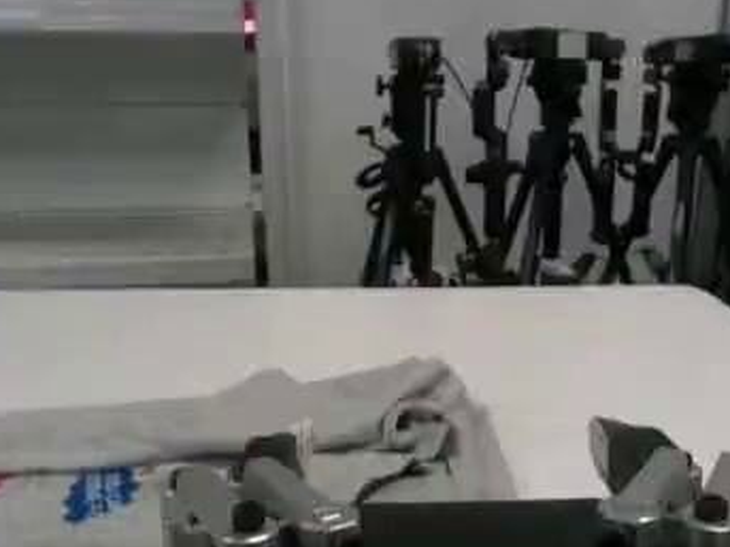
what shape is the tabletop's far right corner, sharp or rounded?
The far right corner of the tabletop is rounded.
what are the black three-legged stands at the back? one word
Tripods
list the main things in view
A crumpled grey cloth item on a white table, gripper parts at the bottom edge, black tripods, and a pale shelf-like unit at the back left.
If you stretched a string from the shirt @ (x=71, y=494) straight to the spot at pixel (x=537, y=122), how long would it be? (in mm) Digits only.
1375
